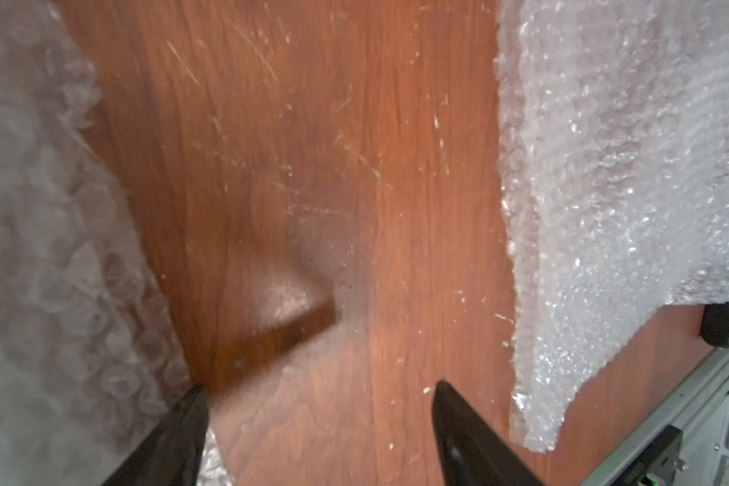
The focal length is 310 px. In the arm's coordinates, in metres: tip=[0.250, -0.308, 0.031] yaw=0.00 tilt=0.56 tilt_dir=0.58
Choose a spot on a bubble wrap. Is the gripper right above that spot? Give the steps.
Bubble wrap: pixel (638, 37)
Going straight down, the gripper lands at: (305, 364)
Gap right in the image ≈ 0.166 m
Gap up in the image ≈ 0.116 m
Image right, in the arm's axes = (cos(yaw), sin(yaw)) = (cos(0.00), sin(0.00)) = (1.000, 0.000)
Image up, in the arm's axes = (-sin(yaw), cos(yaw)) = (0.000, 1.000)
Move = gap right · image right + gap up · image up = 0.166 · (1.000, 0.000) + 0.116 · (0.000, 1.000) = (0.166, 0.116) m
Target = tip + move = (0.250, -0.308) + (0.166, 0.116) = (0.416, -0.192) m
Distance to move = √(0.166² + 0.116²) = 0.203 m
Lined up (within 0.02 m)? 0.203 ≥ 0.02, so no
